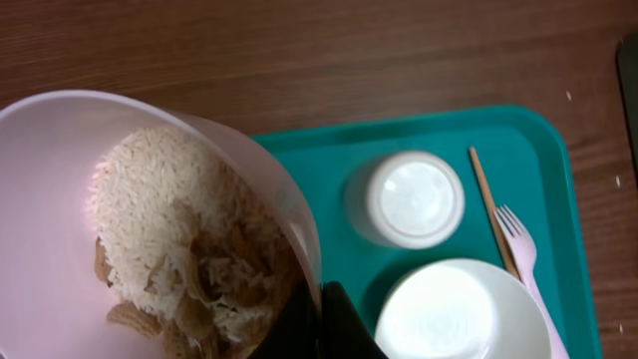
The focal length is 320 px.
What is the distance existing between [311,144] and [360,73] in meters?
0.08

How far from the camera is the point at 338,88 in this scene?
0.919 feet

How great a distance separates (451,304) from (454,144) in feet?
0.43

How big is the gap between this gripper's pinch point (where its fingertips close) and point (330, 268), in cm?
17.7

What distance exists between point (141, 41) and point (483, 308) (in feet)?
1.22

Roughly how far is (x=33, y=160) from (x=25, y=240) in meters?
0.03

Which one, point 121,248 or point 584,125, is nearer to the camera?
point 121,248

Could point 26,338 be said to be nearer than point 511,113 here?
Yes

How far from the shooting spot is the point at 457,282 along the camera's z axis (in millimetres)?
257

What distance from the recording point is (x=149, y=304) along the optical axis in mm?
128

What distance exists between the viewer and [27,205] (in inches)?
4.47

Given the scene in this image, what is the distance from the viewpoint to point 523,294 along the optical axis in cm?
22.1

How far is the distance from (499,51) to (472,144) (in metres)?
0.09

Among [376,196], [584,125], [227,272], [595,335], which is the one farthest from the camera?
[584,125]

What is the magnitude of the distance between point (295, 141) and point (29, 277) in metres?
0.19

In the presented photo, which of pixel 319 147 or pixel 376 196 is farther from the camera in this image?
pixel 319 147

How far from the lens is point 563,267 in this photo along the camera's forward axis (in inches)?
10.22

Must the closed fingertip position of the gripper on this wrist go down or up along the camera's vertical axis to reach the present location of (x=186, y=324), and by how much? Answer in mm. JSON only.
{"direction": "down", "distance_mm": 19}

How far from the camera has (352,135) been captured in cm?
26.9

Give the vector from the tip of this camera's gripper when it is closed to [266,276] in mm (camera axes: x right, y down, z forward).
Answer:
(-17, -2, 12)

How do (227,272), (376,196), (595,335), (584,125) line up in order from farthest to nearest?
(584,125) > (595,335) > (376,196) > (227,272)

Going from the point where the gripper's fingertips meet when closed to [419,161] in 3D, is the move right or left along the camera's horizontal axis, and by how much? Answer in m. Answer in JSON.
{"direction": "right", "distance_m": 0.058}

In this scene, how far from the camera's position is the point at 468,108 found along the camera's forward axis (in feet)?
0.91

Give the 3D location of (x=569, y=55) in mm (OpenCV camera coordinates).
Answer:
(217, -109, 279)

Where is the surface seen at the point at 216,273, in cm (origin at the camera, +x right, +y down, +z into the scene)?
(-3.6, 3.2, 11.2)

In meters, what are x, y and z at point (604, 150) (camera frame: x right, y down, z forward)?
(0.243, -0.026, 0.273)

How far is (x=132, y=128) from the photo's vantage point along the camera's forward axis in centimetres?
11.9
